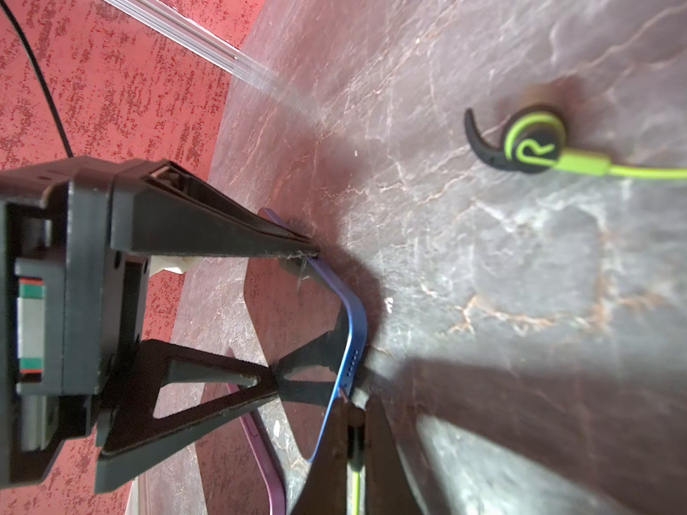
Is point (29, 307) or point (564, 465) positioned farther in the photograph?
point (29, 307)

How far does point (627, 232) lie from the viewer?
2.35 inches

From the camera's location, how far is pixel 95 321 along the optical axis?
90 millimetres

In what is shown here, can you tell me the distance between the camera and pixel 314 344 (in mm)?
131

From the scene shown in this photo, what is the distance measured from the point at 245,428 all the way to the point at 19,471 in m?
0.095

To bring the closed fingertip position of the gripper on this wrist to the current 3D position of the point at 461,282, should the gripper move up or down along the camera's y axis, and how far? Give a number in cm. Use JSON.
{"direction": "up", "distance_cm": 4.2}

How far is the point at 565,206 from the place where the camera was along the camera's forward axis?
7.0 cm

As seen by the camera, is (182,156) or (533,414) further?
(182,156)

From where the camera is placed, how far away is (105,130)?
522 mm

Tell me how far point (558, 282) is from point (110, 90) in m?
0.715

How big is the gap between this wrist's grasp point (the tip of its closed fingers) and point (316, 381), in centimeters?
3.3

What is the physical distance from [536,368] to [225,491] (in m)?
0.199

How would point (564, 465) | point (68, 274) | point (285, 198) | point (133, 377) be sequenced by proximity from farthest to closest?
point (285, 198), point (133, 377), point (68, 274), point (564, 465)

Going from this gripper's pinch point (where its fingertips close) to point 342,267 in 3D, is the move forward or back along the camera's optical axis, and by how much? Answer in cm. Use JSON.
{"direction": "forward", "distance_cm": 4.6}

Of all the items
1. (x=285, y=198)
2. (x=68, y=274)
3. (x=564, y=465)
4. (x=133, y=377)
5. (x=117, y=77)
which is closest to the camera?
(x=564, y=465)

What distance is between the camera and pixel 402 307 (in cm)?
10.7

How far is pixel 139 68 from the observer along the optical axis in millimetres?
550

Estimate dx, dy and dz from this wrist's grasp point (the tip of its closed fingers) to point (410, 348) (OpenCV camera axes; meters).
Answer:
(0.020, -0.020, 0.004)

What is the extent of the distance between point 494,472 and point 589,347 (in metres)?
0.037

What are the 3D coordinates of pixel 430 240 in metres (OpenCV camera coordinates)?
(0.031, -0.006, 0.102)

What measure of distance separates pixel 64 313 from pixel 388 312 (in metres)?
0.103

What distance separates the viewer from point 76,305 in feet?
0.286

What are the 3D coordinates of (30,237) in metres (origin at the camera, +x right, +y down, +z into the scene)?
(-0.087, -0.005, 0.083)

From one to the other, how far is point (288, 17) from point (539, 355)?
386 mm

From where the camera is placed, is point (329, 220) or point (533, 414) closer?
point (533, 414)

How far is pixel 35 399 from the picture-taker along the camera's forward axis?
0.324 feet

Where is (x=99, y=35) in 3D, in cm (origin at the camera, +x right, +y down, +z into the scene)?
(-43.2, -36.7, 51.6)
